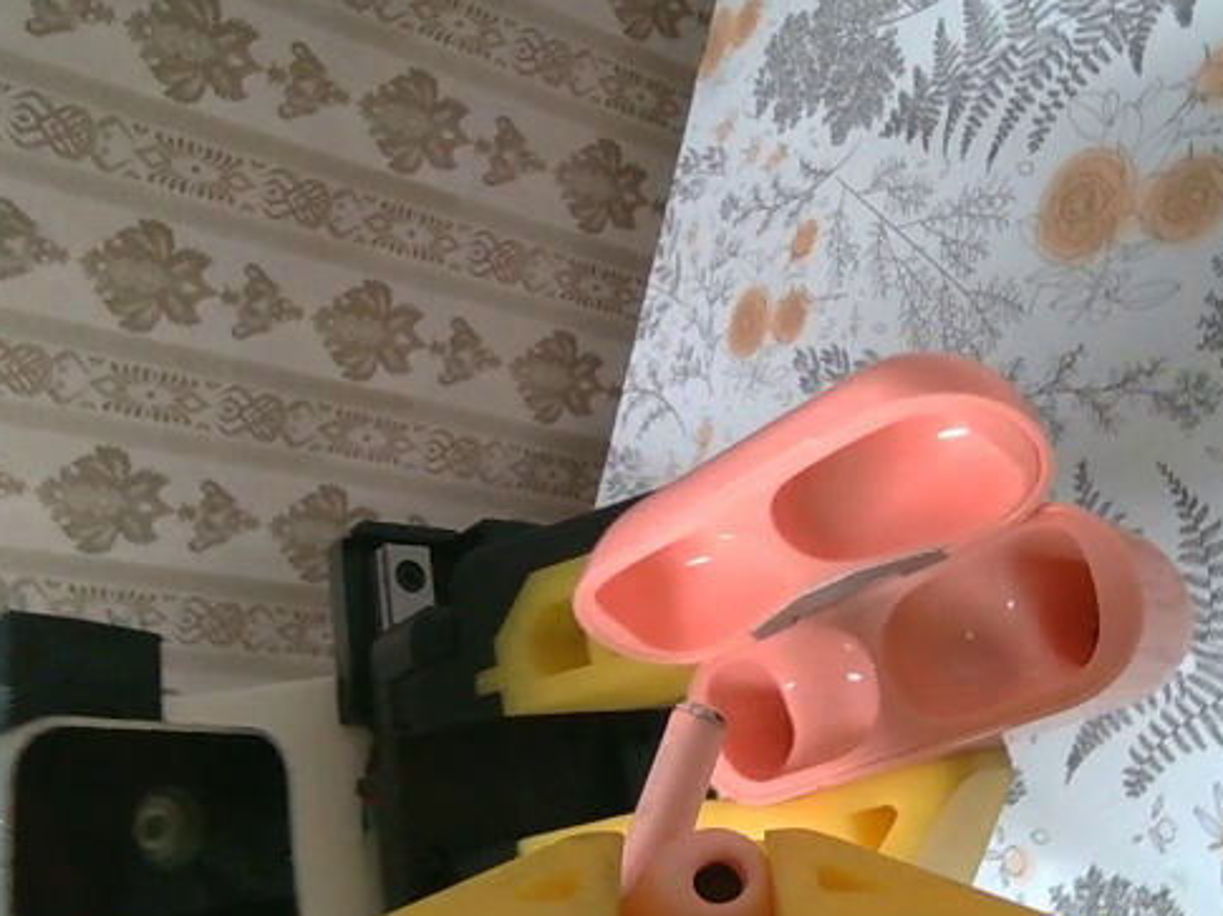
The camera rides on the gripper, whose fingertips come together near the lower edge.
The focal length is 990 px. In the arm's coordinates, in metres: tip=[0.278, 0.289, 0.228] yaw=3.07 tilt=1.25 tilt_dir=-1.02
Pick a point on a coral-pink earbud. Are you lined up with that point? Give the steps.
Coral-pink earbud: pixel (689, 889)
Where the gripper would land if lowered straight down: (695, 876)
Error right in the picture: about 0.010 m
Error up in the picture: about -0.002 m
Picture right, in the arm's axes = (cos(yaw), sin(yaw)) = (cos(3.07), sin(3.07)) = (-0.997, 0.072)
Picture up, in the arm's axes = (-sin(yaw), cos(yaw)) = (-0.072, -0.997)
Move = error right * picture right + error up * picture up = 0.010 * (-0.997, 0.072) + (-0.002) * (-0.072, -0.997) = (-0.010, 0.003) m
Goal = tip + move = (0.278, 0.289) + (-0.010, 0.003) = (0.268, 0.292) m
Length of the move = sqrt((-0.010)^2 + 0.003^2) = 0.010 m
Lined up (within 0.02 m)? 0.010 < 0.02, so yes
